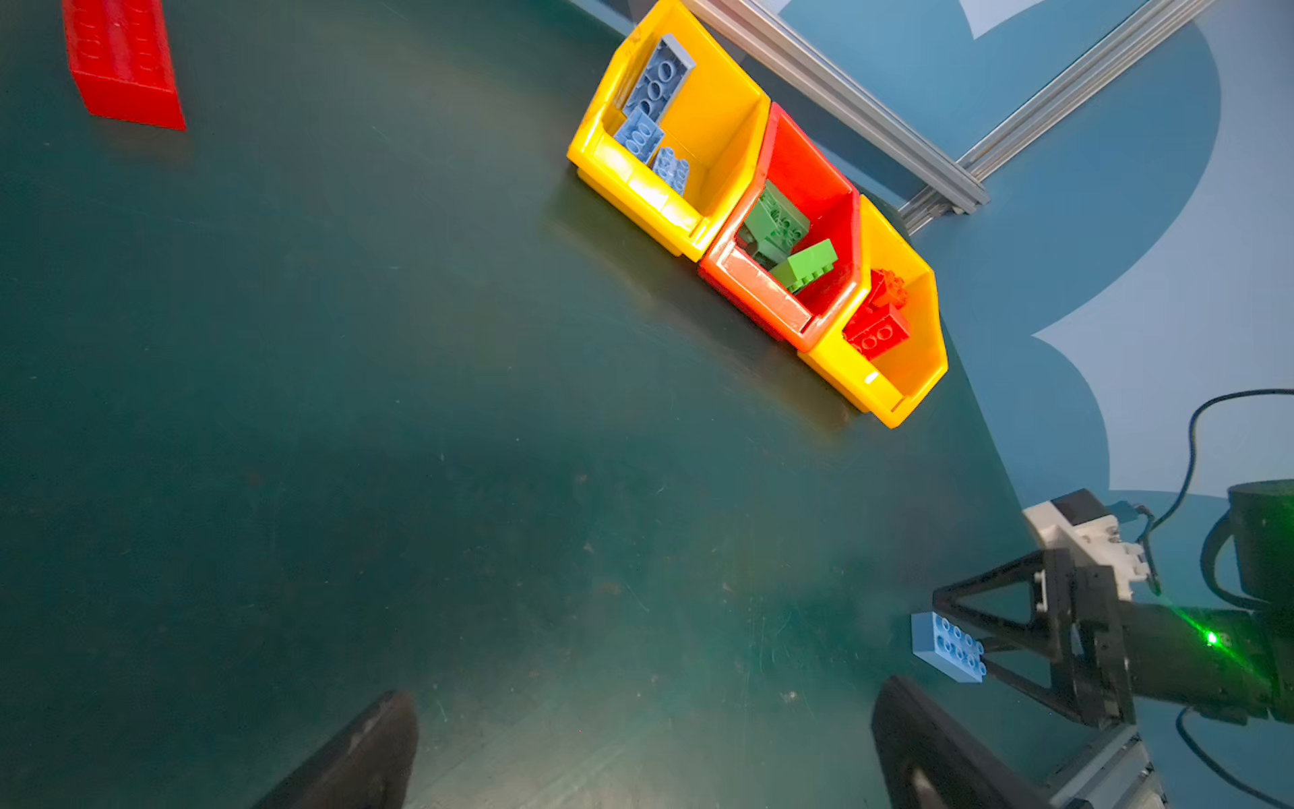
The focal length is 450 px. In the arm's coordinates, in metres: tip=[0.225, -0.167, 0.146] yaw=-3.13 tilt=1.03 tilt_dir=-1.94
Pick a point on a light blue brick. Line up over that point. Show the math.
Light blue brick: pixel (640, 136)
Where the gripper would land: (467, 697)
Offset right in the image ≈ 0.069 m
Offset up in the image ≈ 0.372 m
Image right, in the arm's axes = (cos(yaw), sin(yaw)) = (cos(-3.13), sin(-3.13)) = (-1.000, -0.012)
Image up, in the arm's axes = (-sin(yaw), cos(yaw)) = (0.012, -1.000)
Move = offset right * image right + offset up * image up = 0.069 * (-1.000, -0.012) + 0.372 * (0.012, -1.000) = (-0.065, -0.373) m
New position = tip + move = (0.225, -0.167) + (-0.065, -0.373) = (0.160, -0.540) m
Distance to move = sqrt((-0.065)^2 + (-0.373)^2) = 0.379 m
Lined up before moving (within 0.02 m)? 0.379 >= 0.02, so no
